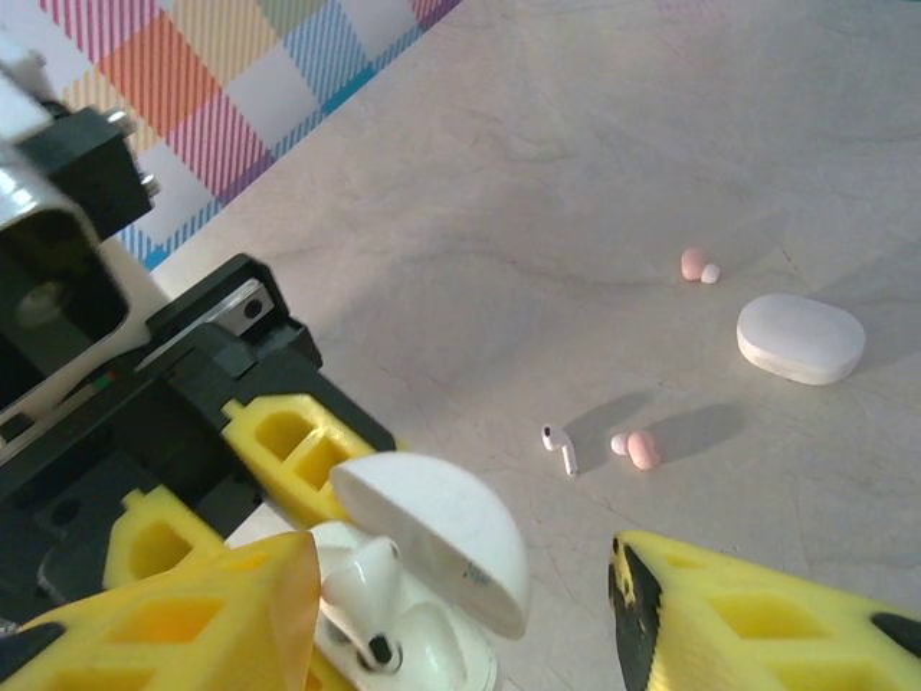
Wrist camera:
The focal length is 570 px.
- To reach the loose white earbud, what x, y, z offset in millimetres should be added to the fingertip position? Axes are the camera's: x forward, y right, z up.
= [234, 64, -28]
